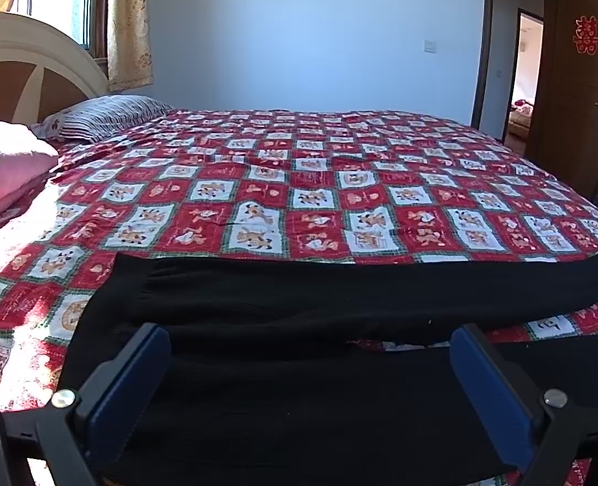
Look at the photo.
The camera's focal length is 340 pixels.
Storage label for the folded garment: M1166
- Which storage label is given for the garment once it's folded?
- M1166
- Which lies at the greater depth: the red patterned bedspread seen at x=318, y=196 or the spot at x=287, y=438?
- The red patterned bedspread seen at x=318, y=196.
- what is distance of the striped pillow seen at x=109, y=116 to the camera
(Unit: centimeters)
- 106.2 centimetres.
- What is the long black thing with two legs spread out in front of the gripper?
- A pair of black pants
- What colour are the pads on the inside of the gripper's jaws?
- The gripper pads are dark blue.
- Report the depth value at the spot at x=277, y=463. (Unit: centimeters)
- 20.5 centimetres.
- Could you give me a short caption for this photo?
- A gripper reaches toward dark clothing laid flat on a bed in a sunlit bedroom.
